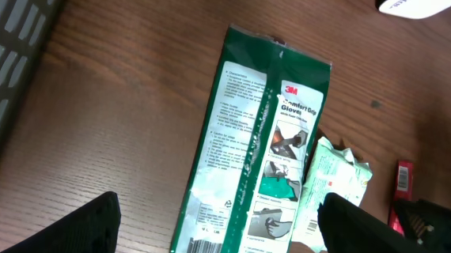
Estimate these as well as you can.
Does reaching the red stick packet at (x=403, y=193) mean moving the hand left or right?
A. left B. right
B. right

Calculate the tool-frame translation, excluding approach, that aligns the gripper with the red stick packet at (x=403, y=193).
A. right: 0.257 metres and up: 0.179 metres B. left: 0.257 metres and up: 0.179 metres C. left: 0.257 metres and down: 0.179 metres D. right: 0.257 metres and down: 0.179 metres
D. right: 0.257 metres and down: 0.179 metres

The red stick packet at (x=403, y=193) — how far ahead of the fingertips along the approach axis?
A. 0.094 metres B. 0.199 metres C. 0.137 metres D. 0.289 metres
B. 0.199 metres

